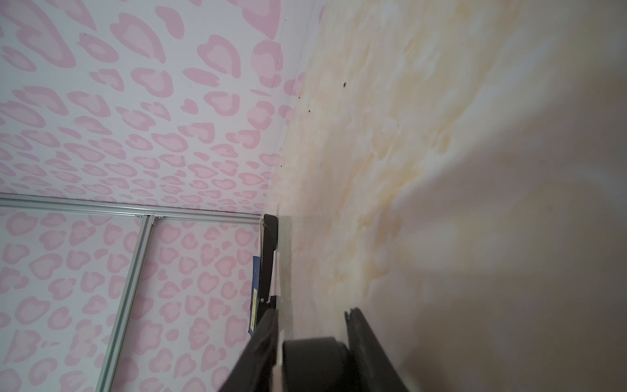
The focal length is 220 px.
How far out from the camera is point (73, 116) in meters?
0.436

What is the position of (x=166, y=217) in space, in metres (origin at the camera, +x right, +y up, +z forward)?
(-0.539, -0.070, 0.810)

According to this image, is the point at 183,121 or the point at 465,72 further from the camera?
the point at 183,121

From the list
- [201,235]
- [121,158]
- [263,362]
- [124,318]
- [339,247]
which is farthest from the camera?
[201,235]

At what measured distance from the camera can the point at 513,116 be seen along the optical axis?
0.198 ft

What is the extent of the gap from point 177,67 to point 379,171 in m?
0.389

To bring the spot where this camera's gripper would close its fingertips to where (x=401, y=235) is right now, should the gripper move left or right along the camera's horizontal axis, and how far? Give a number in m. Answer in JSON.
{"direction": "right", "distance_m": 0.041}

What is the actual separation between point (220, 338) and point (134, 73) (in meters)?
0.752

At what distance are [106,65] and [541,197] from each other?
518 millimetres

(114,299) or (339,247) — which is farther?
(114,299)

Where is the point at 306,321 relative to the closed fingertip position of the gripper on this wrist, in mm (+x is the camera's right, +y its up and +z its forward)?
(-4, -62, 117)

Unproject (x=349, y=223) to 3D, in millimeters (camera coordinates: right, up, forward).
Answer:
(25, -17, 145)

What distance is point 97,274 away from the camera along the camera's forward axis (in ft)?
2.321

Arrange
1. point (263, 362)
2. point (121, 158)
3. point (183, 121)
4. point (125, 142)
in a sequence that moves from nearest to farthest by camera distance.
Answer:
point (263, 362) < point (183, 121) < point (125, 142) < point (121, 158)

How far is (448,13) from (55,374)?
3.481ft

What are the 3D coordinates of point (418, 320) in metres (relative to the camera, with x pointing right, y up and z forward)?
(0.041, -0.045, 0.085)

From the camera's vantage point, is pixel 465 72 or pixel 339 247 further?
pixel 339 247

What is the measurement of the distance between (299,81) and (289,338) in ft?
1.182

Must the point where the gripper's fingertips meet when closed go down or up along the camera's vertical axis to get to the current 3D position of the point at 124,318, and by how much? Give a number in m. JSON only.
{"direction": "down", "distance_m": 0.294}

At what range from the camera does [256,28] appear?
0.302m

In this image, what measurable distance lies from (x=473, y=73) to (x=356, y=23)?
12.6cm

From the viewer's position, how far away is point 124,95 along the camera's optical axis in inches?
15.60

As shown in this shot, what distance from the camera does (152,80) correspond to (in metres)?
0.371

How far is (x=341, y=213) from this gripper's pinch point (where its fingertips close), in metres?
0.079

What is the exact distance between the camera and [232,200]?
78.8 centimetres

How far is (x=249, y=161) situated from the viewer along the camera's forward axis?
57.5 cm

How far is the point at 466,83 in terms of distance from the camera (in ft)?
0.244
